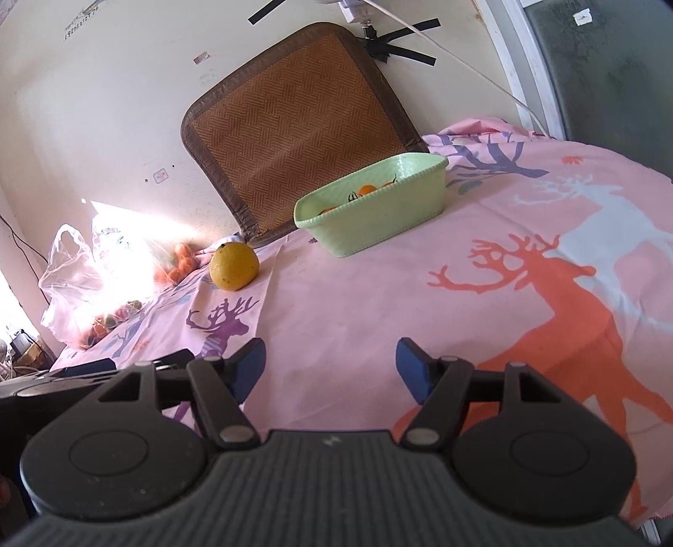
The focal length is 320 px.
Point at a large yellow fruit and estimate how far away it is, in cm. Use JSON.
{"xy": [234, 264], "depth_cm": 36.1}
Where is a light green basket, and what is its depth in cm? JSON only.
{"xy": [361, 223], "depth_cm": 29.6}
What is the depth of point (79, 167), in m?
0.56
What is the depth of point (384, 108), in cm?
50.8
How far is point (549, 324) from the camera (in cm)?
14.1
